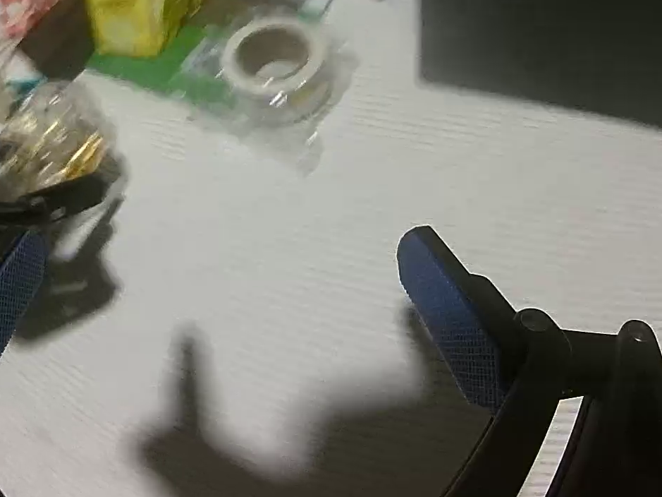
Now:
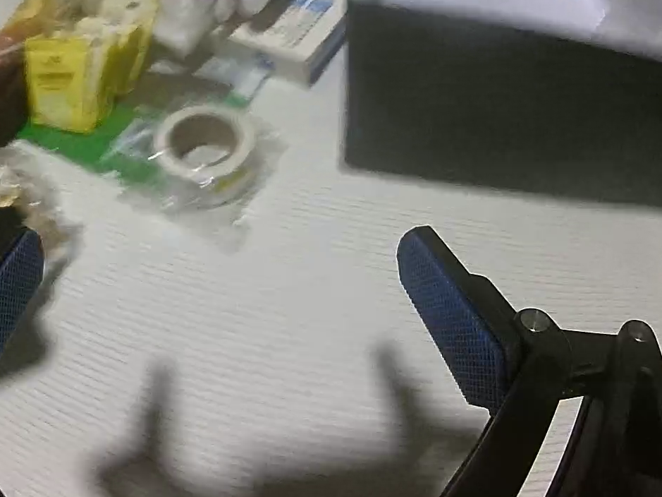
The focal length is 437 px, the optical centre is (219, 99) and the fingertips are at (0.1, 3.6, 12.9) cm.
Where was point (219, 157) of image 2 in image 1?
[289, 71]
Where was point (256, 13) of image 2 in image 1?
out of view
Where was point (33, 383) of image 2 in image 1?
[97, 328]
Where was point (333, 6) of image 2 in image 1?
out of view
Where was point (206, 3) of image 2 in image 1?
out of view
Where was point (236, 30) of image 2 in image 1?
out of view
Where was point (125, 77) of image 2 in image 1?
out of view
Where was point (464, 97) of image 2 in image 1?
[543, 3]
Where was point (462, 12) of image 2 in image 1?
out of view
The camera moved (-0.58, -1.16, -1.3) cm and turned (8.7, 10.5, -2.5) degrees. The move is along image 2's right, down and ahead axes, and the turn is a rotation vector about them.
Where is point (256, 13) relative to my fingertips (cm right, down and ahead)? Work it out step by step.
Same point in image 1: out of view, so can't triangulate
Estimated depth: about 31.9 cm
Right of the camera = (x - centre x) * depth / focal length = (256 - 219) * 31.9 / 437 = 2.7 cm
Down from the camera = (y - centre y) * depth / focal length = (13 - 99) * 31.9 / 437 = -6.3 cm
Offset = (right, down, depth) - fingertips = (2.7, -6.3, 31.9) - (0.1, 3.6, 12.9) = (2.6, -9.9, 19.0) cm
If I closed now, would that point be between the fingertips? no
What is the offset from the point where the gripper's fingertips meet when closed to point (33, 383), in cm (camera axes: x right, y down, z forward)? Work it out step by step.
Same point in image 1: (97, 328)
Lens distortion: too large to triangulate
Estimated depth: about 18.3 cm
Right of the camera: about -10.0 cm
Down from the camera: about 15.3 cm
Offset = (right, down, depth) - fingertips = (-10.0, 15.3, 18.3) - (0.1, 3.6, 12.9) = (-10.1, 11.7, 5.4) cm
If I closed now, would that point be between the fingertips? no
